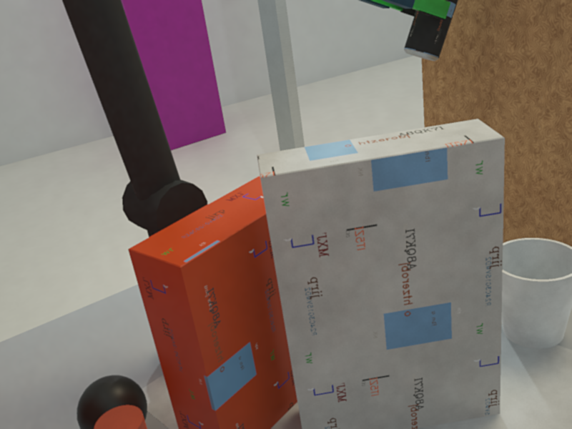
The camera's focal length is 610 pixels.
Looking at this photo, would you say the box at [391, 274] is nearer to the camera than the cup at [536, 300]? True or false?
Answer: true
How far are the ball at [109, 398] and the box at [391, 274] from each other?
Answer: Around 29.0cm.
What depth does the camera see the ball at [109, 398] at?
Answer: It's 56.9cm away.
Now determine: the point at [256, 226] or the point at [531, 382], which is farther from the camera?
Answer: The point at [531, 382] lies farther out.
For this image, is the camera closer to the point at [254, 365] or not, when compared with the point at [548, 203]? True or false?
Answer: true
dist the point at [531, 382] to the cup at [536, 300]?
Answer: About 8.0cm.
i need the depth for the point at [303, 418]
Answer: The point at [303, 418] sits about 54.6cm away.
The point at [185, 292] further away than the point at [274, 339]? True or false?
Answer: false
